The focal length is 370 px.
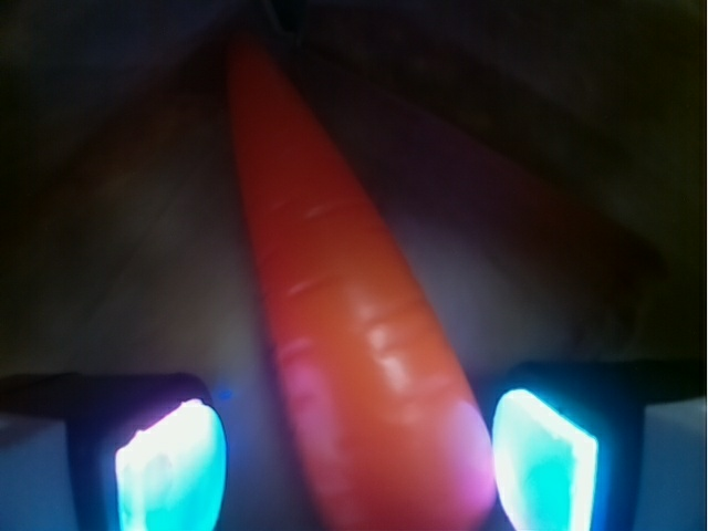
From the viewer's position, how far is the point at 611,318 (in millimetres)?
97

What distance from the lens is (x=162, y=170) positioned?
0.284 feet

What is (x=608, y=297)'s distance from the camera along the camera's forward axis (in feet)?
0.32

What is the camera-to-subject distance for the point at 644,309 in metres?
0.10

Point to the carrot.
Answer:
(354, 365)
